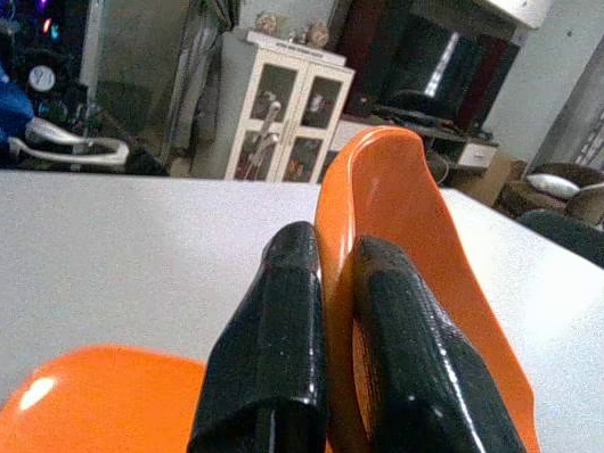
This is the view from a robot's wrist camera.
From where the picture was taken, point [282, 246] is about 3in away.
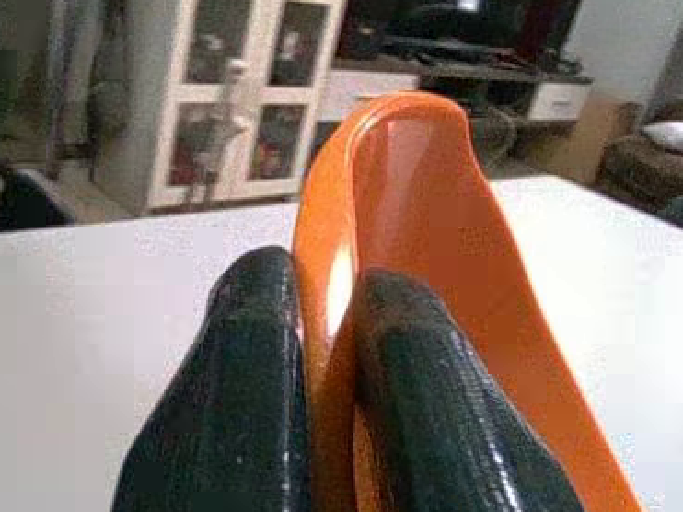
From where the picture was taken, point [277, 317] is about 3in away.
